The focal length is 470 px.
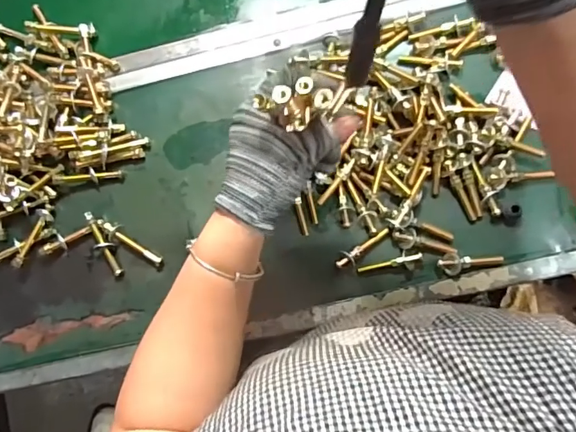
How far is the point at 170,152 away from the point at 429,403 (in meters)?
0.358

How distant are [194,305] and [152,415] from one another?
0.284 ft

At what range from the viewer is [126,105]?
19.71 inches

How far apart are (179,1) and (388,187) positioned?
0.992 ft

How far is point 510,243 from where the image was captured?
484mm

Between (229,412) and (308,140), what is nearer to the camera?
(229,412)

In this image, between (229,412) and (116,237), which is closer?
(229,412)

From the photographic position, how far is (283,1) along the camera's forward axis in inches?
19.47

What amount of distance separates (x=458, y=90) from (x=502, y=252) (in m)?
0.170

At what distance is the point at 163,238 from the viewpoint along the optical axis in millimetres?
477

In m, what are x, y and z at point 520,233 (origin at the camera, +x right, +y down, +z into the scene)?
(0.229, 0.017, 0.479)

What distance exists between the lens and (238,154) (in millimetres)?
331

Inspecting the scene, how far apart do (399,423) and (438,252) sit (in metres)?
0.264

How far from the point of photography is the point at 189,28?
0.503m

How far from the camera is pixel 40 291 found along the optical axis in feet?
1.586

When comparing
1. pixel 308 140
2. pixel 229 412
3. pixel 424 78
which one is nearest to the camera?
pixel 229 412

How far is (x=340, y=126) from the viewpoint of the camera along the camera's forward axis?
344 millimetres

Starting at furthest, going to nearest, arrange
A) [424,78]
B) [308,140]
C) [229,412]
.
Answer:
[424,78], [308,140], [229,412]

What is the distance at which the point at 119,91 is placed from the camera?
0.499m

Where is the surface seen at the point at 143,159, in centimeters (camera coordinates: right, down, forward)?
(-15.5, -6.0, 49.1)

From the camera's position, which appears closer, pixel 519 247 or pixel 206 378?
pixel 206 378

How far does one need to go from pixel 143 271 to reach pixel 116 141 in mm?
139

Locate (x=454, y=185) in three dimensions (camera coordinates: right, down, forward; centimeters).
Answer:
(16.3, -3.0, 47.1)
